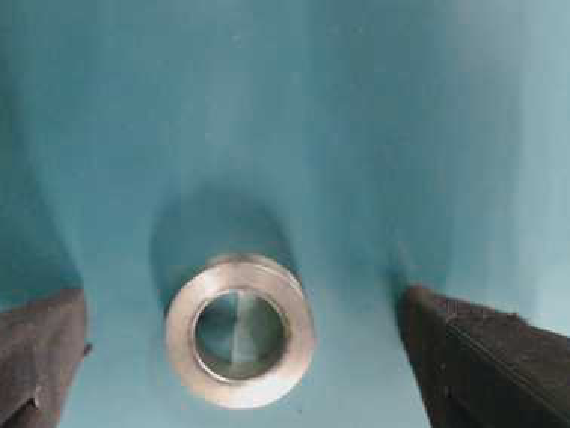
What distance is point (91, 382) from the camera at?
=> Somewhere near 6.4 in.
15 in — is the washer located at (240, 330) closer than that to the camera?
=> yes
Estimate the true distance between the washer located at (240, 330) and point (77, 217).
=> Just about 1.3 in.
Depth to point (83, 178), please.
=> About 6.2 in from the camera.
Estimate the distance from the camera to point (527, 106).
=> That's 6.3 in.
What is the true 3D distance from point (272, 377) to point (527, 106)?
=> 2.4 in
What's the range from the camera to point (474, 97)?
=> Roughly 6.3 in.
